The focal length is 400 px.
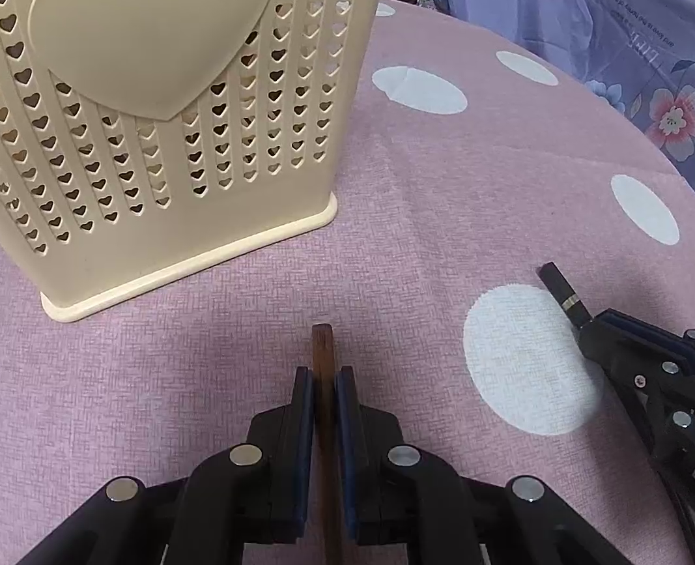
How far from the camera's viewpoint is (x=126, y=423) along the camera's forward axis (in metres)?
0.110

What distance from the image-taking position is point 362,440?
84 mm

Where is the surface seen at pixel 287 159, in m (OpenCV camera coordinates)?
(-0.020, -0.042, 0.131)

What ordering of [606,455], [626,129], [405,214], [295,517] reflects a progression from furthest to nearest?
[626,129]
[405,214]
[606,455]
[295,517]

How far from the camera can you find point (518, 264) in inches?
6.89

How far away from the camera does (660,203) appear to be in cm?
24.1

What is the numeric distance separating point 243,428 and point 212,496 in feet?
0.181

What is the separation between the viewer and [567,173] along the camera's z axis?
230 mm

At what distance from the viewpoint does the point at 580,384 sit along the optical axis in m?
0.143

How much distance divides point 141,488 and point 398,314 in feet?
0.358

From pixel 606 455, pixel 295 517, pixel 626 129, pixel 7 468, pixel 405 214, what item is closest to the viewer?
pixel 295 517

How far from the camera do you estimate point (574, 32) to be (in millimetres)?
596

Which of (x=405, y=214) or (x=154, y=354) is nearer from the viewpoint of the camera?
(x=154, y=354)

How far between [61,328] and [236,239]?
0.079 metres

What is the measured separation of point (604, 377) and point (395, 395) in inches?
3.89

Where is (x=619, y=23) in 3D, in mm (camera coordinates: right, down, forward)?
(606, -556, 580)

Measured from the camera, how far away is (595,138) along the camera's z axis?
10.75 inches

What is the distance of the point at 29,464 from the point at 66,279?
68 millimetres

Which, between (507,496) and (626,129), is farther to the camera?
(626,129)

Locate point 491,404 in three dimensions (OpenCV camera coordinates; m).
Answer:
(0.053, 0.044, 0.134)

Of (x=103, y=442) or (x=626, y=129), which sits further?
(x=626, y=129)

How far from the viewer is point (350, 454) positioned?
80 millimetres

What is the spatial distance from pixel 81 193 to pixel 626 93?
0.911 metres
